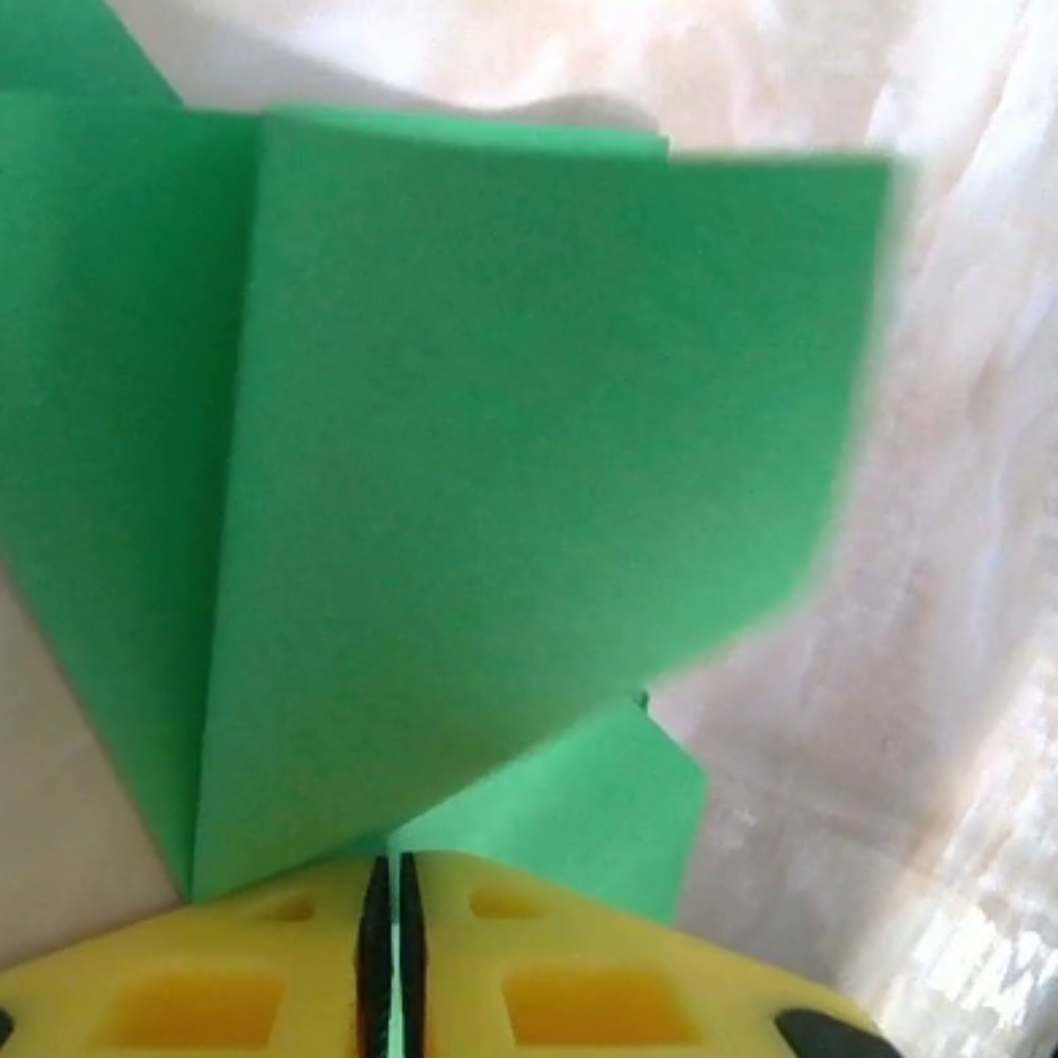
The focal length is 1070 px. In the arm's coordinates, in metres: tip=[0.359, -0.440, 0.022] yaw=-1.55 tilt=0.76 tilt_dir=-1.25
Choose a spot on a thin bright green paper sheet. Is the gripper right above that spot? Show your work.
Thin bright green paper sheet: at (373, 435)
Spot straight below the gripper: (374, 888)
Gap right in the image ≈ -0.011 m
Gap up in the image ≈ 0.043 m
Image right, in the arm's axes = (cos(yaw), sin(yaw)) = (cos(-1.55), sin(-1.55)) = (0.021, -1.000)
Image up, in the arm's axes = (-sin(yaw), cos(yaw)) = (1.000, 0.021)
Move = gap right × image right + gap up × image up = -0.011 × (0.021, -1.000) + 0.043 × (1.000, 0.021) = (0.043, 0.012) m
Goal = tip + move = (0.359, -0.440) + (0.043, 0.012) = (0.402, -0.428) m
Distance to move = √(0.043² + 0.012²) = 0.045 m
Lined up (within 0.02 m)? 0.045 ≥ 0.02, so no
